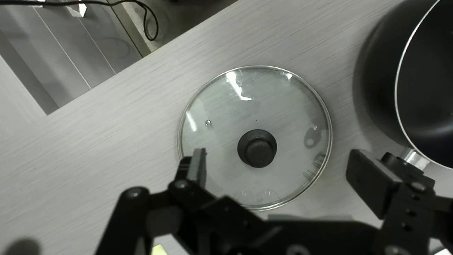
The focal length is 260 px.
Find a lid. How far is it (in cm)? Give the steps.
Pixel: (257, 118)
Edges: (212, 79), (302, 191)
Size in pixels = sqrt((302 - 212)^2 + (191 - 79)^2) = 144 px
Physical size: about 24.6 cm
Depth = focal length * physical size / size in pixels = 260 * 24.6 / 144 = 44.4 cm
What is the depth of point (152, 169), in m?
0.44
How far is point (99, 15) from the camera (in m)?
0.90
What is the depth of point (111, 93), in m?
0.41
